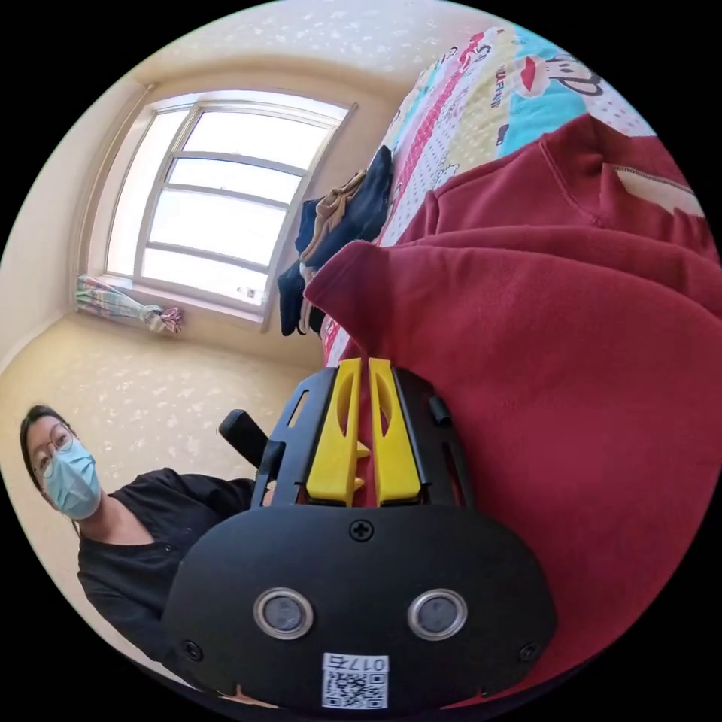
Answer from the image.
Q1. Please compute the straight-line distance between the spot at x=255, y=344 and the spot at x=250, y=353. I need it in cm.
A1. 11.3

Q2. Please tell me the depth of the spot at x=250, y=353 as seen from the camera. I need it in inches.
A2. 71.1

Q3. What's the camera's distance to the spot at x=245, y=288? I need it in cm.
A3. 161.9

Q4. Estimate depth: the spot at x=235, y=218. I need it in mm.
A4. 1337

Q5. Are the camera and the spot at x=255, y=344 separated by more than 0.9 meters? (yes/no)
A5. Yes

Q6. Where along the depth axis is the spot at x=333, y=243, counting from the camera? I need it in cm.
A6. 53.9

